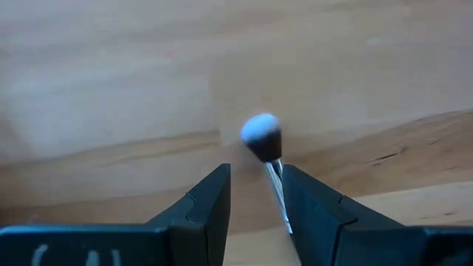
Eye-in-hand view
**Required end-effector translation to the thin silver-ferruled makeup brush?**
0.002 metres right, 0.010 metres up and 0.031 metres forward.

